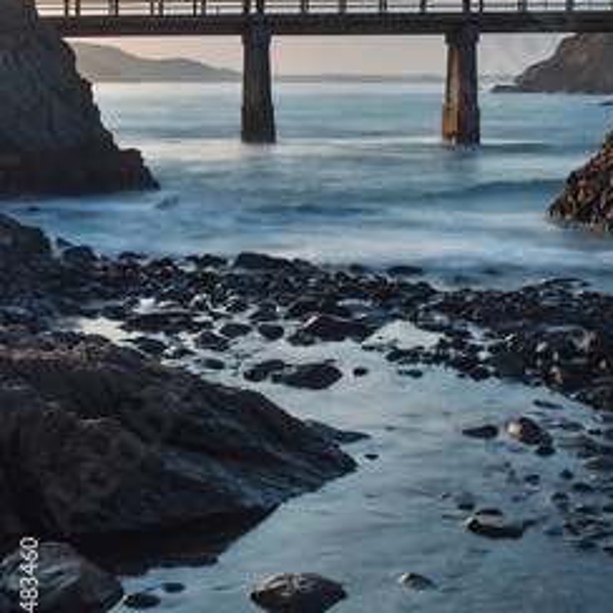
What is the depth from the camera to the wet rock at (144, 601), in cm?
716.4
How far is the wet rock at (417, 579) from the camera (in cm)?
748.8
